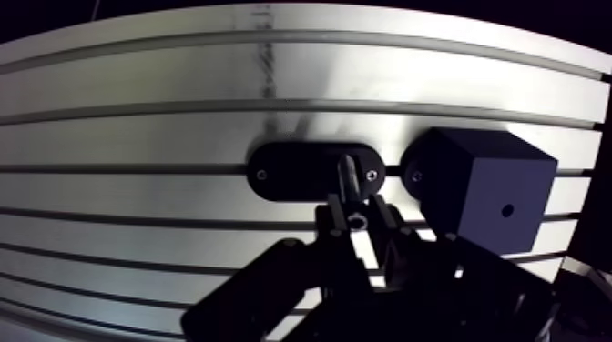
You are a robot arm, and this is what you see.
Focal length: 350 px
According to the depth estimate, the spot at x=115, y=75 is 24 cm from the camera.
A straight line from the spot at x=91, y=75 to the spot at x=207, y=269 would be 20 cm long.
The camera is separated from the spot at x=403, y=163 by 26 cm.
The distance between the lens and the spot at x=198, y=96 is 25 cm.
